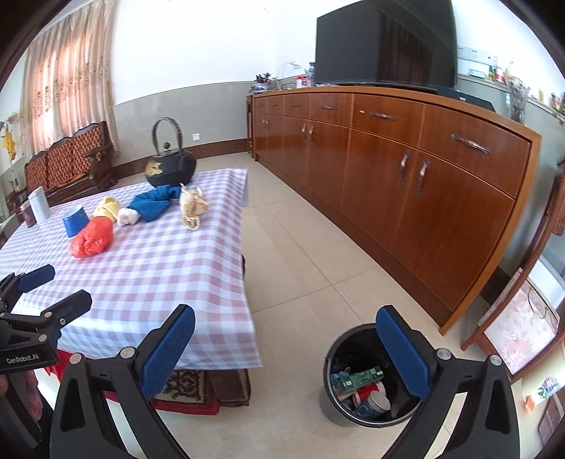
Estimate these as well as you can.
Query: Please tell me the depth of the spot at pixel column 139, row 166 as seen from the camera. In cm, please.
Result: I'd say 218.0 centimetres.
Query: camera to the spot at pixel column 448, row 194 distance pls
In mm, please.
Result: Its depth is about 534 millimetres.
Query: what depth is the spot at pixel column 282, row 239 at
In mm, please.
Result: It's about 1113 millimetres away.
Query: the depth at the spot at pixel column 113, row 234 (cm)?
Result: Close to 34.0 centimetres.
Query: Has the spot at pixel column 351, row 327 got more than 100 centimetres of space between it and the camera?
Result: no
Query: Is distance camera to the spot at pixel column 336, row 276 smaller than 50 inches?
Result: yes
